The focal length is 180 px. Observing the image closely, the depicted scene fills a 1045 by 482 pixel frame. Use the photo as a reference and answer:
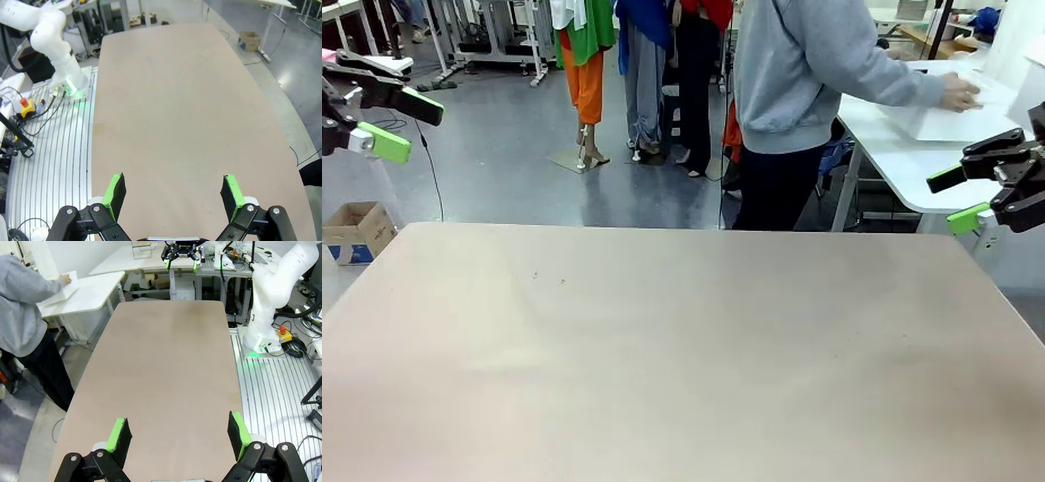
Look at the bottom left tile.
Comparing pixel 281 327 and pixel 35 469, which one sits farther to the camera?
pixel 35 469

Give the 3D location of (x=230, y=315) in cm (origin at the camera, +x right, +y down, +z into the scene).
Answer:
(88.3, -63.5, 215.8)

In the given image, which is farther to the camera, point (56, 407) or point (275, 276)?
point (56, 407)

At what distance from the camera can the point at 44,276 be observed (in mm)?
1506

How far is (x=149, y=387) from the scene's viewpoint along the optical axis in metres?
0.631

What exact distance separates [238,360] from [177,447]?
54.6 cm

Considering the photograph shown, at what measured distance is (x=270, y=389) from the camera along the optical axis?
71.2cm

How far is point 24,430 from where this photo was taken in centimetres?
147.5

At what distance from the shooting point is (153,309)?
956 mm

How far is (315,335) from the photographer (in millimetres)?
749

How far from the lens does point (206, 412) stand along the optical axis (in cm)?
54.5

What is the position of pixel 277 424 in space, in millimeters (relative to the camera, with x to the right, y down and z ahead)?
(465, 237, 607)

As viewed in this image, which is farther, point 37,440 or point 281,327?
point 37,440

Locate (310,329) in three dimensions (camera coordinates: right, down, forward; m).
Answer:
(0.843, -0.204, 0.780)

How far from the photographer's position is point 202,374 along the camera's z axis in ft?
2.112

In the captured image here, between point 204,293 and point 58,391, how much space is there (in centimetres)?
231.5

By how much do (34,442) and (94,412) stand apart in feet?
4.706

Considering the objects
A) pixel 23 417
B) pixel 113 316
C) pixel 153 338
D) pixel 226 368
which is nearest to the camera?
pixel 226 368

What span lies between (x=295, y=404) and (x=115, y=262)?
2.282 m

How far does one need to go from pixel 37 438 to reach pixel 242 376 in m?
1.842

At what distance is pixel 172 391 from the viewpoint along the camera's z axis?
0.611 m

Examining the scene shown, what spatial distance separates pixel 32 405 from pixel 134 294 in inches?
85.55

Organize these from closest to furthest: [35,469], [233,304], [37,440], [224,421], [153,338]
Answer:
[224,421], [153,338], [35,469], [37,440], [233,304]
